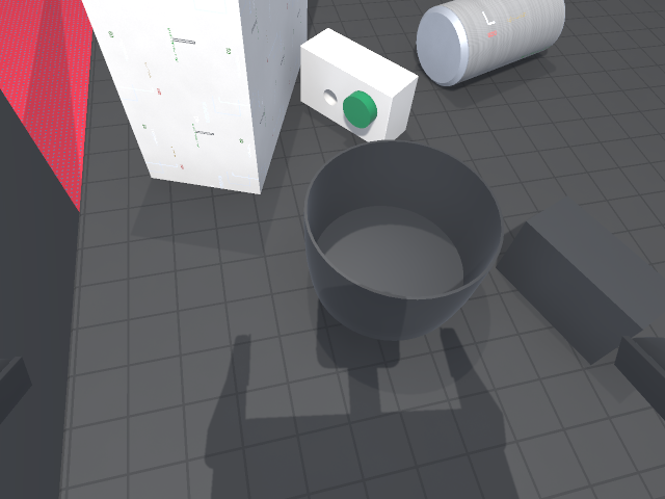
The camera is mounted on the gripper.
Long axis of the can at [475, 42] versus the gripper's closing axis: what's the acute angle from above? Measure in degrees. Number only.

29

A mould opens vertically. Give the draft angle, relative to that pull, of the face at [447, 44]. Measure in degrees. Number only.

0

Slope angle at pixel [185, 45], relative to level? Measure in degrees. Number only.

90

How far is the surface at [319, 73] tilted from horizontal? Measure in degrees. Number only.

90

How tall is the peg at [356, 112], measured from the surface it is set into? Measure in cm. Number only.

0.9

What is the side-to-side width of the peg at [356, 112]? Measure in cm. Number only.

2.7

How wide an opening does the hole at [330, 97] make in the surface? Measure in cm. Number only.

1.4

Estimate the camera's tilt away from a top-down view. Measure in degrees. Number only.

34

